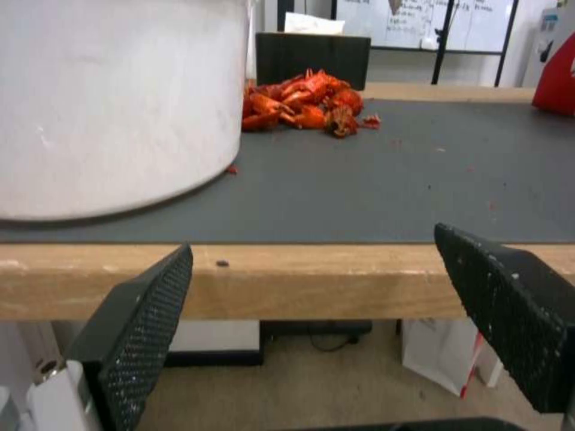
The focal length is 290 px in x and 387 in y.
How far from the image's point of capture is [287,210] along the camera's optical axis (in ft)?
0.569

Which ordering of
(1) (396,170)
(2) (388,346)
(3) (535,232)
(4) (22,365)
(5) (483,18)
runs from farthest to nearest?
(5) (483,18)
(2) (388,346)
(4) (22,365)
(1) (396,170)
(3) (535,232)

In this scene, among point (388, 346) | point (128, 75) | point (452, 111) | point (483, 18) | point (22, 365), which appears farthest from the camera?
point (483, 18)

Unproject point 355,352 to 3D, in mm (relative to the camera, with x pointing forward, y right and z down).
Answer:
(1130, 266, 401)

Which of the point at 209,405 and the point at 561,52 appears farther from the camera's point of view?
the point at 209,405

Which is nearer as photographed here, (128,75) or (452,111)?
(128,75)

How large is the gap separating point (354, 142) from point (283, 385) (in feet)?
2.939

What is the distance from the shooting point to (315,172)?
22.3 cm

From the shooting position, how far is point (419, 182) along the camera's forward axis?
0.212 metres

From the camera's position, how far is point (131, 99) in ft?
0.445

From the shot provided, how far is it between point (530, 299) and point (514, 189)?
6.71 inches

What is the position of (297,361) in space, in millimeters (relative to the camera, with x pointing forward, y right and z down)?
(1090, 40, 413)

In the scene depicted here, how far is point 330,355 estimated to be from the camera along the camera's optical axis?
1117mm

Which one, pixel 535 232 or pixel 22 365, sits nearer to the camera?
pixel 535 232

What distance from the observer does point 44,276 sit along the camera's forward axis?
0.415ft

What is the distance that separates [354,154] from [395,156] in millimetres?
35

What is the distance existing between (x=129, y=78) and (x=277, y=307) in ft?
0.342

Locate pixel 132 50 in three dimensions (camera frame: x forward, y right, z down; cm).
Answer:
(12.8, -6.9, -5.5)

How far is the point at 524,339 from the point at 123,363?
0.102m

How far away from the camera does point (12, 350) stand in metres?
0.737

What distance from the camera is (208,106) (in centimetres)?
16.9

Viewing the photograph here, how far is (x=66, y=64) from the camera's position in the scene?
0.387 feet

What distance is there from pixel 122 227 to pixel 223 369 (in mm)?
1005
